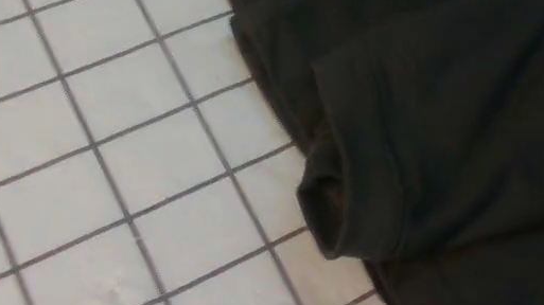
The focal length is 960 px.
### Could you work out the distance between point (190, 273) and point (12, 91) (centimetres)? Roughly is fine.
Straight line: 12 centimetres.

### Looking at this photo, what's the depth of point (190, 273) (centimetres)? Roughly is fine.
It's about 41 centimetres away.

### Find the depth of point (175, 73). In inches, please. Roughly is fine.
Close to 18 inches.

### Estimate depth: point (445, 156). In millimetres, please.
Around 403 millimetres.

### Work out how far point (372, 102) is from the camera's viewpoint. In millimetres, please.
Somewhere near 413 millimetres.

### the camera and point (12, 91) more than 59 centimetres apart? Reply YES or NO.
NO

